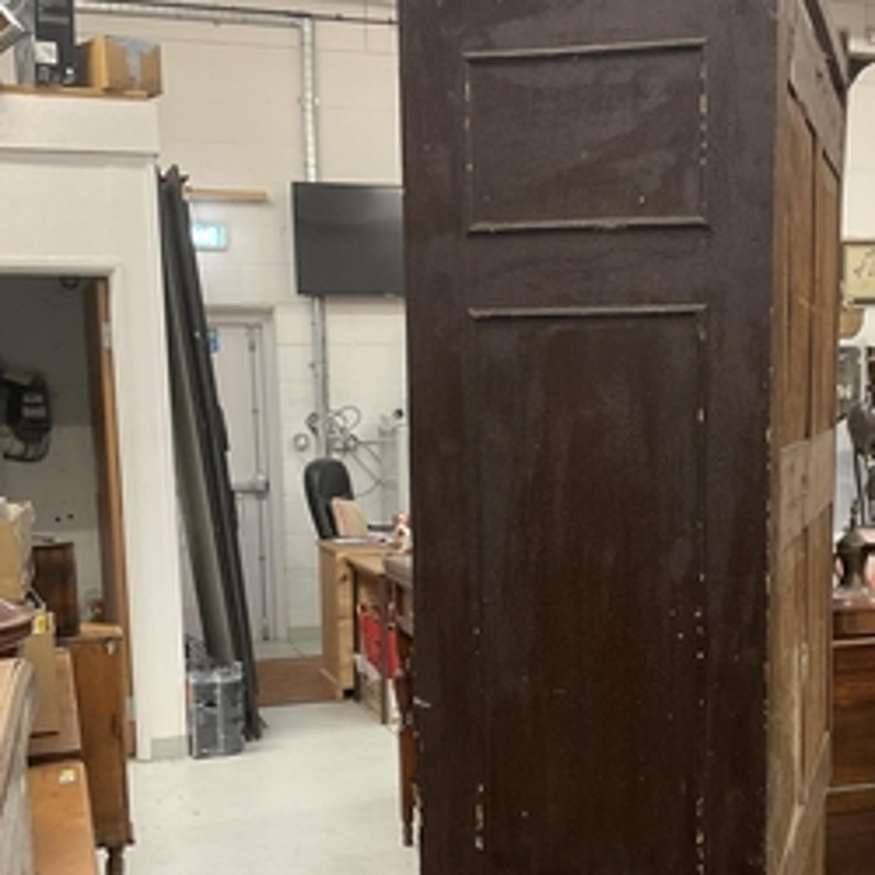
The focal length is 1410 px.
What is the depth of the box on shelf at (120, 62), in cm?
566.0
